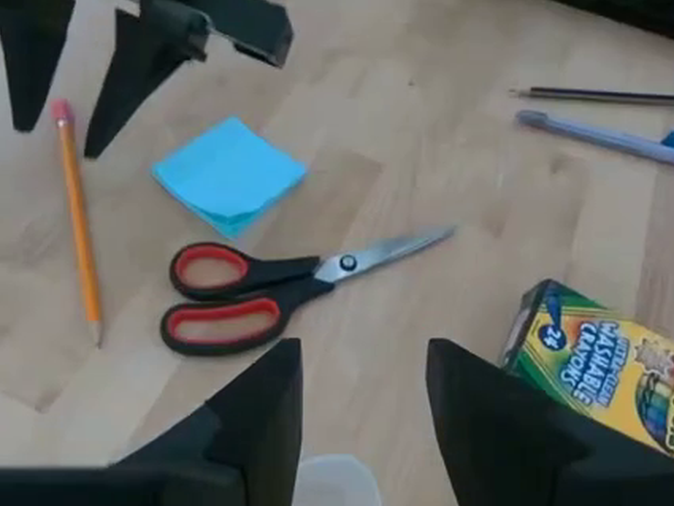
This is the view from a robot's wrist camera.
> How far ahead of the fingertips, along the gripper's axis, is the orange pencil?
21.5 cm.
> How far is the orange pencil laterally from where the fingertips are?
Left 16.3 cm.
